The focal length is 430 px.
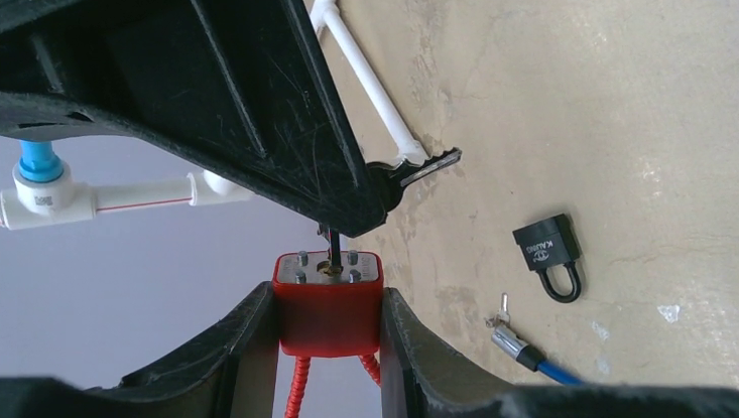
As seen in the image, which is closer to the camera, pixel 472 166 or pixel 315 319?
pixel 315 319

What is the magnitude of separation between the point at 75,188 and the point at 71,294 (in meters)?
0.360

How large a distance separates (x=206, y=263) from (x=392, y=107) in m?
0.404

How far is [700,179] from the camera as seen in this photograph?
0.350 m

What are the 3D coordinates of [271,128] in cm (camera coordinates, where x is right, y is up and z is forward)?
(-2.6, 2.1, 11.5)

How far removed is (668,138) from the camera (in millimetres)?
365

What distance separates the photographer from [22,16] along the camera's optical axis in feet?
0.314

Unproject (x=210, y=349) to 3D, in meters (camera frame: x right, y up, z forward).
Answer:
(-0.032, -0.028, 0.085)

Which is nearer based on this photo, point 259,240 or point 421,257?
point 421,257

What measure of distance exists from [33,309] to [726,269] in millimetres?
802

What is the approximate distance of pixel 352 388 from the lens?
2.613 ft

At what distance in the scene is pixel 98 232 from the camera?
2.156 feet

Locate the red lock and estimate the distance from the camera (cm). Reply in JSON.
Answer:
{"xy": [329, 320], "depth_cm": 12.7}

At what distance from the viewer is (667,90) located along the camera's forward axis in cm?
36.2

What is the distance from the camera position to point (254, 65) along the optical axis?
0.369ft

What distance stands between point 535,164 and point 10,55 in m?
0.454

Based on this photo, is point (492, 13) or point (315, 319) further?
point (492, 13)

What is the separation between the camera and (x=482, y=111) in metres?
0.524
